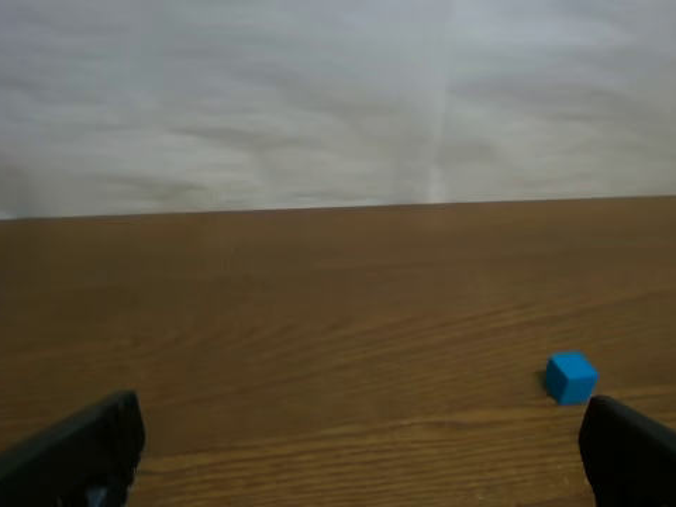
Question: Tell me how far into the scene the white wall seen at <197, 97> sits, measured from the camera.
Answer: Close to 56 cm.

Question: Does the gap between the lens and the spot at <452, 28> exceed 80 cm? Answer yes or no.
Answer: no

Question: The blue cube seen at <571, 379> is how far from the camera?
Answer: 33 cm or so.

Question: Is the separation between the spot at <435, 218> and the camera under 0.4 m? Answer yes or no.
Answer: no

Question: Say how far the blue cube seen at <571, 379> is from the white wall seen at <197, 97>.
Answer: roughly 50 cm

